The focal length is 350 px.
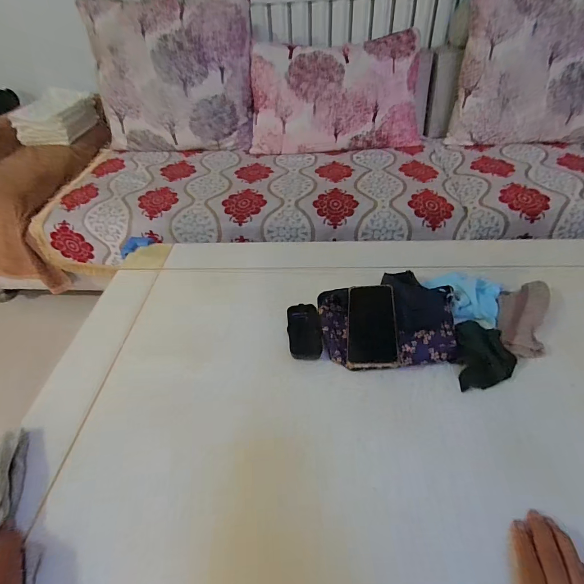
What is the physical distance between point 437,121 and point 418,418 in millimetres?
1377

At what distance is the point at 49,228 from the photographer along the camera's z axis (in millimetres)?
1091

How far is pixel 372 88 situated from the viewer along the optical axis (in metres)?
1.266

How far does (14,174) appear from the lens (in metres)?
1.074

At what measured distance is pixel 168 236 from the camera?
1.091 metres

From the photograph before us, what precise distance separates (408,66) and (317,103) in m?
0.359

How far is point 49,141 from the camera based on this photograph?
1.298 m

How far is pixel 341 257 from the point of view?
2.753 ft

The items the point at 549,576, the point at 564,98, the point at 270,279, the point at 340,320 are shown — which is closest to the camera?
the point at 549,576

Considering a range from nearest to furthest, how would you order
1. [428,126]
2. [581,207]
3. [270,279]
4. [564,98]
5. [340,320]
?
[340,320] → [270,279] → [581,207] → [564,98] → [428,126]

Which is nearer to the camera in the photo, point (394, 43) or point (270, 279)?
point (270, 279)

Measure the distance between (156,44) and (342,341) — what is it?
1253mm

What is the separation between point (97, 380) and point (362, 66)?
130.0cm

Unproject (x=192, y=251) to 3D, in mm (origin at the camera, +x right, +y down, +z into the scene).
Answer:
(-235, -96, 831)

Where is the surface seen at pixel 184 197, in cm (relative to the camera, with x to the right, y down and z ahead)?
(-34.5, -30.3, 113.0)

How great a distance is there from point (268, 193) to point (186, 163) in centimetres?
41.1

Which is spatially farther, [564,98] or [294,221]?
[564,98]

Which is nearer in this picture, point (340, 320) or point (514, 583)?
point (514, 583)

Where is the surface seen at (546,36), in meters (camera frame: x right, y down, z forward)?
(0.814, -0.817, 1.126)

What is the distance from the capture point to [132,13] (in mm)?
1171

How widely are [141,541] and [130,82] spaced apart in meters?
1.415

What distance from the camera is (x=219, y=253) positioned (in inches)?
33.85

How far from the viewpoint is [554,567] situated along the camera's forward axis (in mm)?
342
